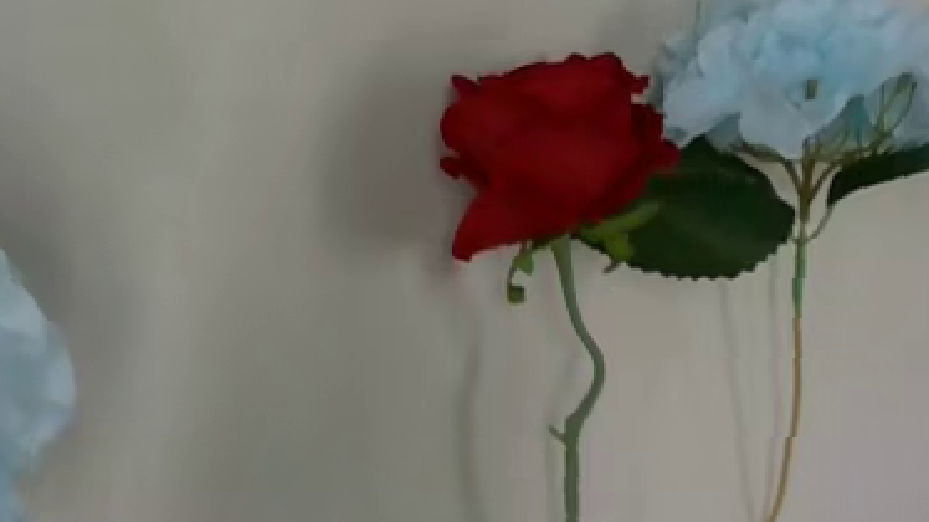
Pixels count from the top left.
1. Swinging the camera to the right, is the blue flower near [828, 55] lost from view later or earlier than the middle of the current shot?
later
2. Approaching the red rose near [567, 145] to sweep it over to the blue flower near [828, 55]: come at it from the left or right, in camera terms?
left
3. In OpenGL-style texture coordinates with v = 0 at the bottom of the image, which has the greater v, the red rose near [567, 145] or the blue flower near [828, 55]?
the blue flower
